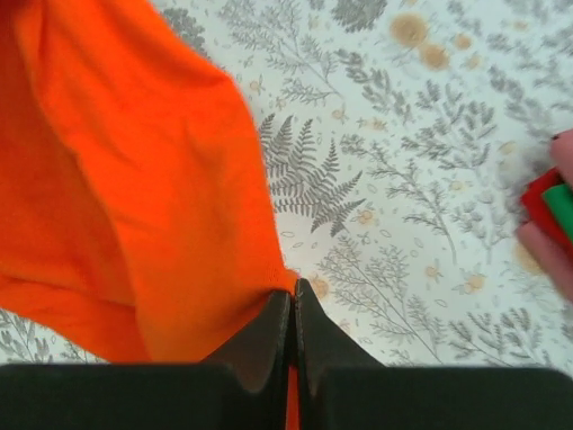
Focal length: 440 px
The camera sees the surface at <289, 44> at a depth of 463mm.
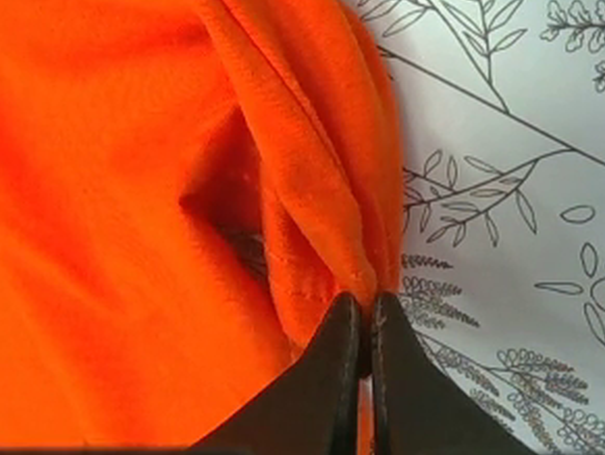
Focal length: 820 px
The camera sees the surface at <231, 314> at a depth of 187mm.
